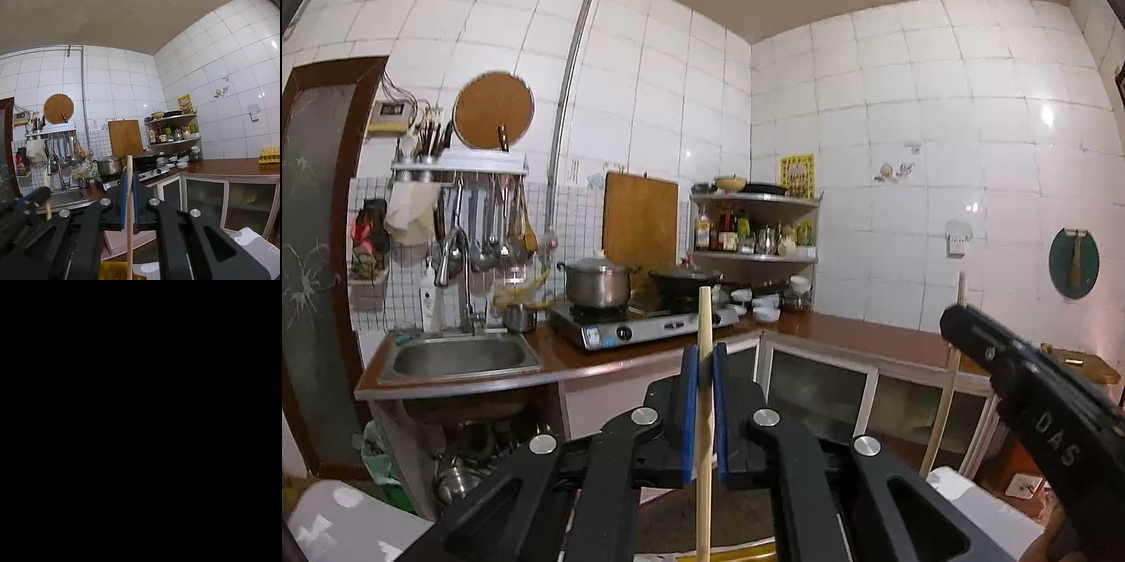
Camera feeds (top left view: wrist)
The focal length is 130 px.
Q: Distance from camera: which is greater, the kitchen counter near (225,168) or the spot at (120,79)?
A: I'd go with the spot at (120,79).
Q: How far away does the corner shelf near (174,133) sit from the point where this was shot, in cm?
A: The camera is 174.3 cm from the corner shelf near (174,133).
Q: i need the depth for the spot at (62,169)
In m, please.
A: That's 1.205 m.
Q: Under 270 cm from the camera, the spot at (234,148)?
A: yes
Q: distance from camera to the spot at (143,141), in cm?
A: The depth is 183.9 cm.
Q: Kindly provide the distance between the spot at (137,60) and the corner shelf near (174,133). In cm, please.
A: Around 140.6 cm, point to point.
